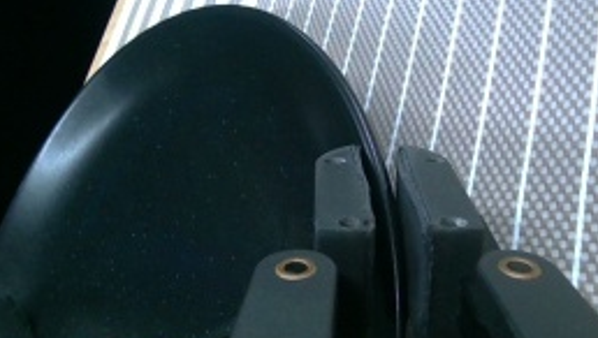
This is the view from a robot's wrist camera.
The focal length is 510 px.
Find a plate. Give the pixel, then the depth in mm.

column 195, row 184, 181 millimeters

